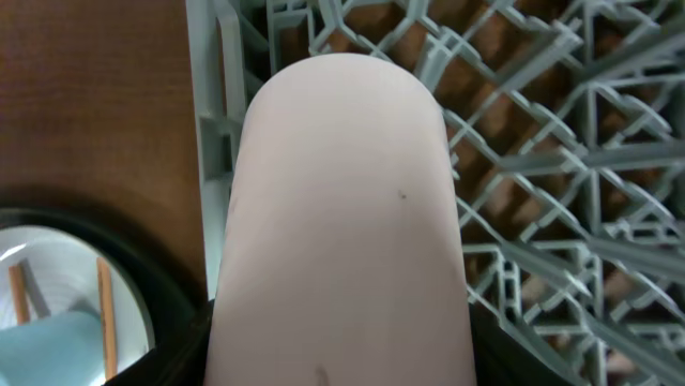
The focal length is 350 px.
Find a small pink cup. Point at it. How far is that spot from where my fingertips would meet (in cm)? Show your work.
Where the fingertips would meet: pixel (338, 319), depth ≈ 9.5 cm
Small pink cup: pixel (343, 214), depth ≈ 6.8 cm
Ahead = object depth - fingertip depth = 6.8 - 9.5 = -2.7 cm
Right of the fingertips ≈ 0.1 cm
Down from the fingertips ≈ -3.0 cm
Distance = sqrt(ahead^2 + right^2 + down^2) = sqrt((-2.7)^2 + 0.1^2 + (-3.0)^2) = 4.0 cm
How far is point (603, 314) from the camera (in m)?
0.218
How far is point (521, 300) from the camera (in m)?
0.226
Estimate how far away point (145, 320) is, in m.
0.250
